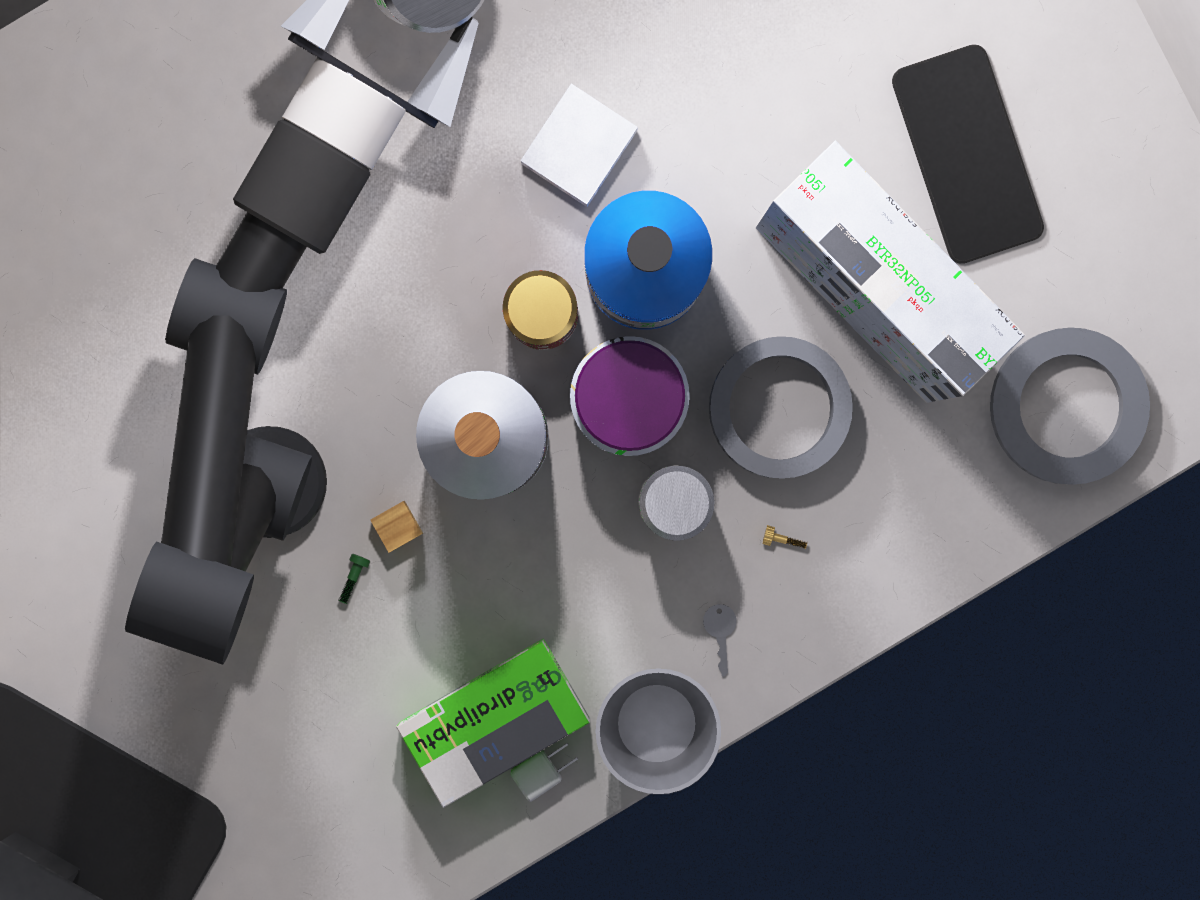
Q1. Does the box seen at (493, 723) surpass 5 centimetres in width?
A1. Yes

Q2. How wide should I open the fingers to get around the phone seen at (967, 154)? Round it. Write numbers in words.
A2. Seven centimetres

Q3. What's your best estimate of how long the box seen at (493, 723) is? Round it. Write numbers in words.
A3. Twelve centimetres

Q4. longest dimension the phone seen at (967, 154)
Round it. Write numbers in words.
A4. Fifteen centimetres

